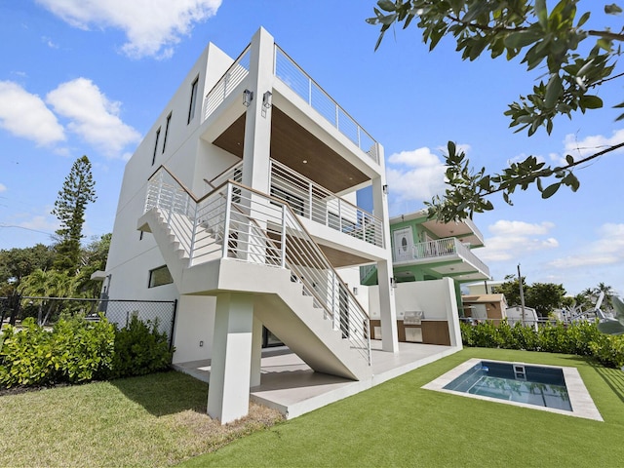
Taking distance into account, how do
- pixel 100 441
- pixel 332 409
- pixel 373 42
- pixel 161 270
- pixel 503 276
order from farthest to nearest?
pixel 503 276, pixel 161 270, pixel 332 409, pixel 100 441, pixel 373 42

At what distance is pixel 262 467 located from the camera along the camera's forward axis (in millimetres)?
3291

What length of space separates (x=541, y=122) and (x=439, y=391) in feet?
20.9

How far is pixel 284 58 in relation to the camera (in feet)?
26.1

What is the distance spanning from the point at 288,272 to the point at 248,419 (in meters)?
2.44

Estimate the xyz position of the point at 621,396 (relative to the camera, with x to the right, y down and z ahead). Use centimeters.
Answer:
(628, 329, 568)

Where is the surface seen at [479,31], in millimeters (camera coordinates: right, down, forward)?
(874, -1057, 1464)

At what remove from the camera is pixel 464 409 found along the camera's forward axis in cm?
502

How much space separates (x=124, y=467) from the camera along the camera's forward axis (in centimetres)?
331

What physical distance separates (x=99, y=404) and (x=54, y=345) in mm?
2350

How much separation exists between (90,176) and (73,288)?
1149 cm

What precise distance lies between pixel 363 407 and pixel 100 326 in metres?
6.86

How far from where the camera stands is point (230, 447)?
147 inches

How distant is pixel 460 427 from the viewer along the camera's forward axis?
434 cm

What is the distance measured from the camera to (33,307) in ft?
70.9

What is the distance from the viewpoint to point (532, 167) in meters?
1.68

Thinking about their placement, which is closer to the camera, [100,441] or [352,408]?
[100,441]

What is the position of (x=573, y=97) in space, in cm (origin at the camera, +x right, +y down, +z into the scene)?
(121, -63, 129)

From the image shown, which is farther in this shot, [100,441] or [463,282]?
[463,282]

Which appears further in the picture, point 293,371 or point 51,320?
point 51,320

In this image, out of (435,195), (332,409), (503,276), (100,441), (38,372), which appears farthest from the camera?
(503,276)

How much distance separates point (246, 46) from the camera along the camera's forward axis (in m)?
7.87

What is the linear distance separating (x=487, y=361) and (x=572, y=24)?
10.8m
